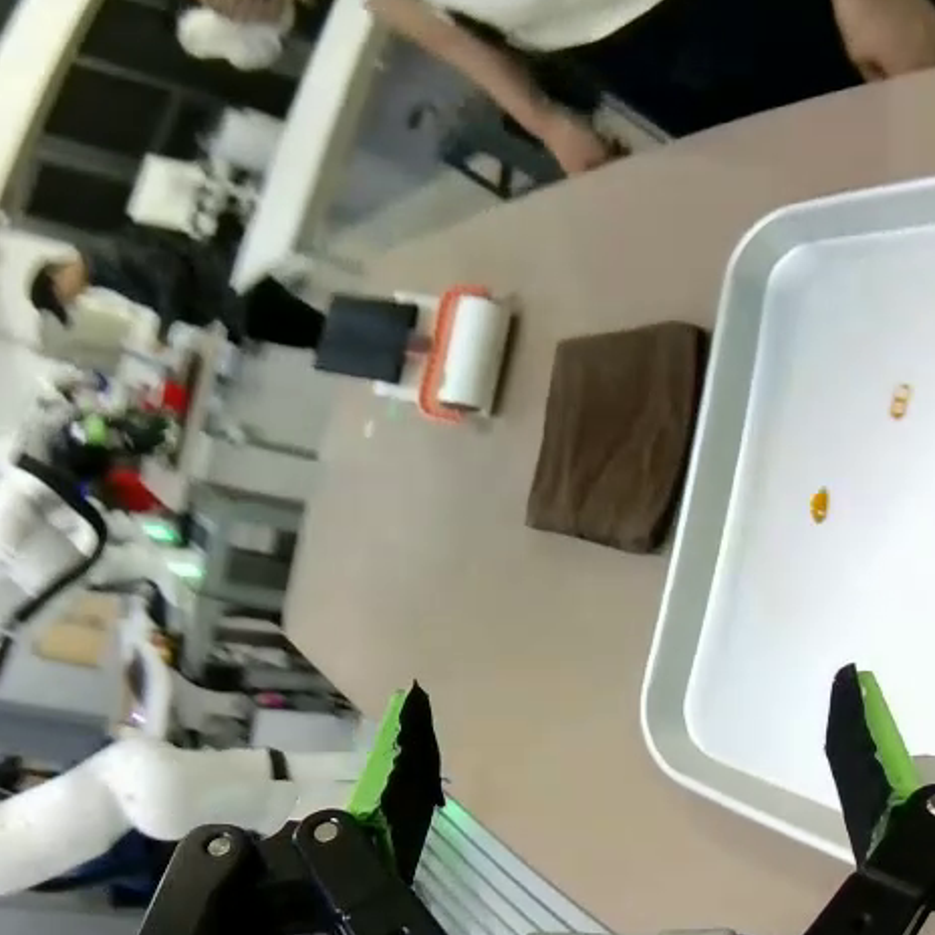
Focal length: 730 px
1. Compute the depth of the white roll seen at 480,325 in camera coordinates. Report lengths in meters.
0.67 m, roughly.
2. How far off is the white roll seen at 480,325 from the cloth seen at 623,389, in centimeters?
19 cm
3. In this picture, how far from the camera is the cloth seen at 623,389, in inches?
About 21 in.
